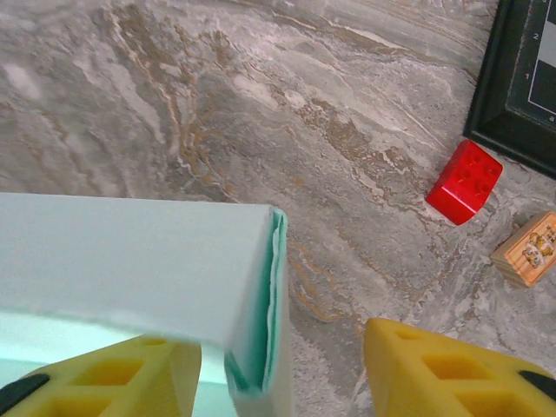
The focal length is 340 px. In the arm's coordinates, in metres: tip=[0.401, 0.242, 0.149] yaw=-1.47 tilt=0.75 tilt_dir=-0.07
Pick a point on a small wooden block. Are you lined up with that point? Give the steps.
Small wooden block: pixel (524, 258)
Going straight down, the gripper lands at: (251, 322)
Gap right in the picture: about 0.195 m
Gap up in the picture: about 0.039 m
Picture right, in the arm's axes = (cos(yaw), sin(yaw)) = (cos(-1.47), sin(-1.47)) = (0.101, -0.995)
Picture up, in the arm's axes = (-sin(yaw), cos(yaw)) = (0.995, 0.101)
Move = gap right * picture right + gap up * picture up = 0.195 * (0.101, -0.995) + 0.039 * (0.995, 0.101) = (0.058, -0.190) m
Goal = tip + move = (0.401, 0.242) + (0.058, -0.190) = (0.459, 0.052) m
Distance to move = sqrt(0.058^2 + (-0.190)^2) = 0.199 m
Lined up (within 0.02 m)? 0.199 >= 0.02, so no
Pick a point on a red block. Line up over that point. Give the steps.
Red block: pixel (466, 182)
Going straight down, the gripper lands at: (251, 322)
Gap right in the picture: about 0.152 m
Gap up in the picture: about 0.092 m
Picture right, in the arm's axes = (cos(yaw), sin(yaw)) = (cos(-1.47), sin(-1.47)) = (0.101, -0.995)
Picture up, in the arm's axes = (-sin(yaw), cos(yaw)) = (0.995, 0.101)
Move = gap right * picture right + gap up * picture up = 0.152 * (0.101, -0.995) + 0.092 * (0.995, 0.101) = (0.107, -0.142) m
Goal = tip + move = (0.401, 0.242) + (0.107, -0.142) = (0.508, 0.100) m
Distance to move = sqrt(0.107^2 + (-0.142)^2) = 0.178 m
Lined up before moving (within 0.02 m)? 0.178 >= 0.02, so no
